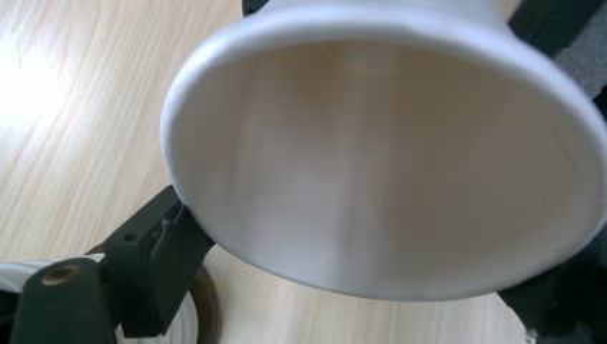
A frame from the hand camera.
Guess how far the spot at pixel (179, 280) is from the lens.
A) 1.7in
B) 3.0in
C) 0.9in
B) 3.0in
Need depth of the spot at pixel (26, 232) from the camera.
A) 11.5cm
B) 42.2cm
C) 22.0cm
C) 22.0cm
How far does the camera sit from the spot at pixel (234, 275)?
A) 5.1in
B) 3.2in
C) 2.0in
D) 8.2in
D) 8.2in
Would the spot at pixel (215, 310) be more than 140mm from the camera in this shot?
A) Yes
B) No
A) Yes
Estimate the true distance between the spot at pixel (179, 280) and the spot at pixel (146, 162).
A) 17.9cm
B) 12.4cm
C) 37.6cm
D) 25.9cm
A) 17.9cm
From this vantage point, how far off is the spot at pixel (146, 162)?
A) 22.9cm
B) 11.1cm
A) 22.9cm
